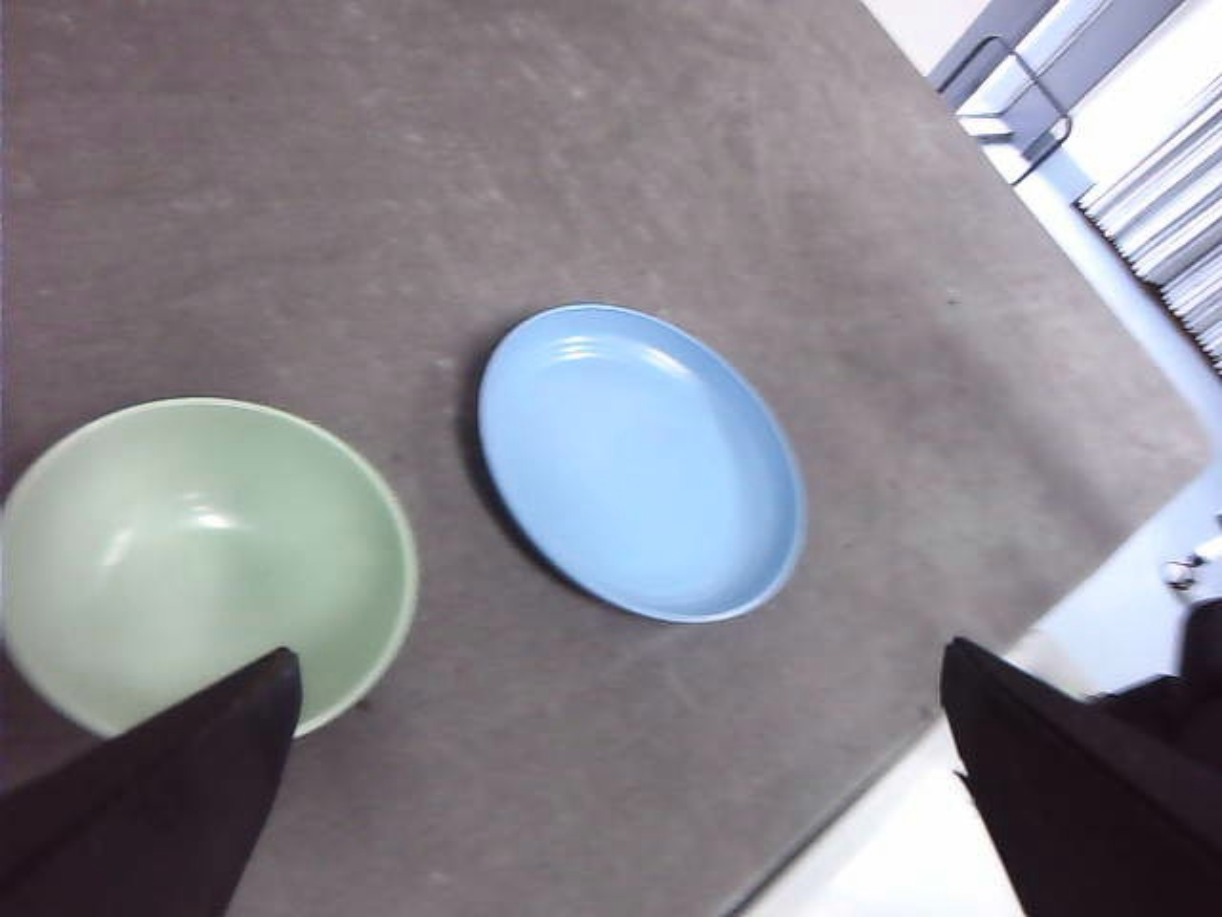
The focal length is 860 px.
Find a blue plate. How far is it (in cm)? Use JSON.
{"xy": [646, 469], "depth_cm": 49.6}
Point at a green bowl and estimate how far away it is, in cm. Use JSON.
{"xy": [193, 535], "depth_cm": 36.4}
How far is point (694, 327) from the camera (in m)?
0.592
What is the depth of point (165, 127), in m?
0.465
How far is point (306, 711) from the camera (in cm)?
31.0
